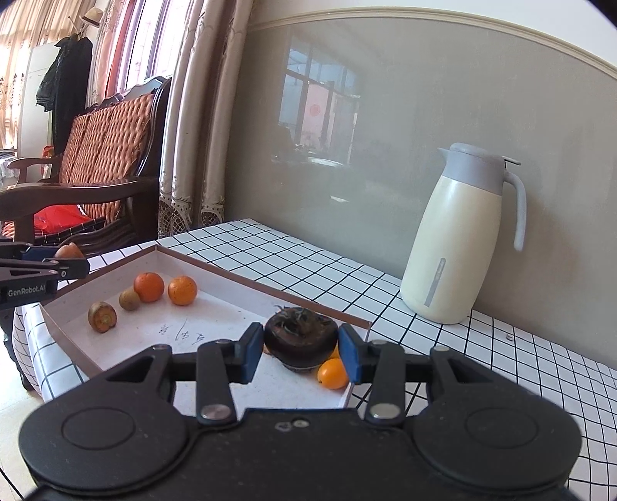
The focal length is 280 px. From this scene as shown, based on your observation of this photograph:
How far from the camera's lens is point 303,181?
0.643 metres

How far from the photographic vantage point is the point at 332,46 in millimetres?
510

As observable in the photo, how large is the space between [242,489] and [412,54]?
635 millimetres

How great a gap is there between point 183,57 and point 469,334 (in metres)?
0.891

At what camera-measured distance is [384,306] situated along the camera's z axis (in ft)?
1.440

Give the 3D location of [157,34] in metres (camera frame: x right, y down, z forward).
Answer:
(-0.768, -1.217, 1.022)

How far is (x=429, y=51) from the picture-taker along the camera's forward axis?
0.404 meters

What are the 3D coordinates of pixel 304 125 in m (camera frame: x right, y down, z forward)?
(0.005, -0.311, 0.606)

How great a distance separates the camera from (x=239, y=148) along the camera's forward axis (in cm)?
72.9

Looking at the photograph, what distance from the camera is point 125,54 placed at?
4.259ft

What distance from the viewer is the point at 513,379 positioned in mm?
296

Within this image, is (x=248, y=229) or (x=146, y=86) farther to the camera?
(x=146, y=86)

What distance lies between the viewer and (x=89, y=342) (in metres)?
0.249

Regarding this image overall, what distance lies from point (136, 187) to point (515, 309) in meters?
0.978

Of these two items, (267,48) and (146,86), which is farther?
(146,86)

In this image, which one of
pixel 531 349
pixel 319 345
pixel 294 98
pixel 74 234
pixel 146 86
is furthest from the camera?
pixel 146 86

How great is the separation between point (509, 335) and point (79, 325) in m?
0.647

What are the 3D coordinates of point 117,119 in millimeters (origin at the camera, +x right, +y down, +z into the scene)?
(-745, -578, 884)

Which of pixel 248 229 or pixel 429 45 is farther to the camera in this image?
pixel 248 229

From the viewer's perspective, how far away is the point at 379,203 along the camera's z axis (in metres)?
0.555

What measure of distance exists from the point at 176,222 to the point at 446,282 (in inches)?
25.67

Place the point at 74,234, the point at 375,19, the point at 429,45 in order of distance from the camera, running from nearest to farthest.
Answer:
the point at 429,45 < the point at 375,19 < the point at 74,234

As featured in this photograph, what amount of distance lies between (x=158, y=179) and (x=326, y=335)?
2.681ft
